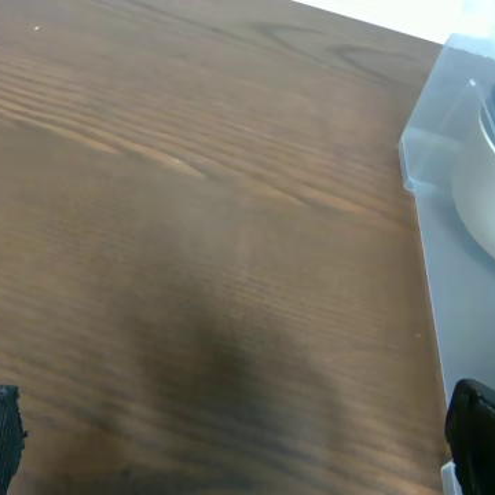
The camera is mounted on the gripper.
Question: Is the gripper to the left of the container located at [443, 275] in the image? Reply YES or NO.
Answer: YES

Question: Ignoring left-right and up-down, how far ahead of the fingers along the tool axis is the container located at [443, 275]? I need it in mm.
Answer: 187

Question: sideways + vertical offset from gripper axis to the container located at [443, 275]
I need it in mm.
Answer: 146 to the right, then 74 down

